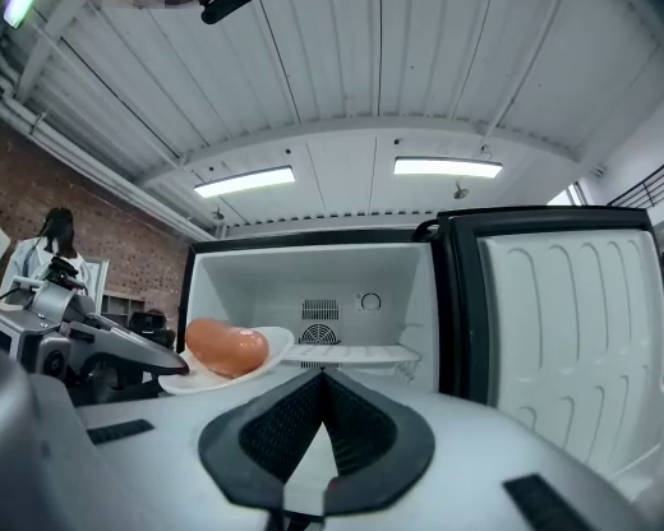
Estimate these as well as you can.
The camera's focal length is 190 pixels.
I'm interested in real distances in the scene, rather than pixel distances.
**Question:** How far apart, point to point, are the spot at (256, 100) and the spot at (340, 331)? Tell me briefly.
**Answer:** Looks like 1.94 m.

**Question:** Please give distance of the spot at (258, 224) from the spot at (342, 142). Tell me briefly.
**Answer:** The distance is about 2.35 m.

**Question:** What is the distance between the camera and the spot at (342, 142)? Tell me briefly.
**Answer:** 1.85 m or so.

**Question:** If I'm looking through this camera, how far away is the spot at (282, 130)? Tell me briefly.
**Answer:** Around 1.60 m.

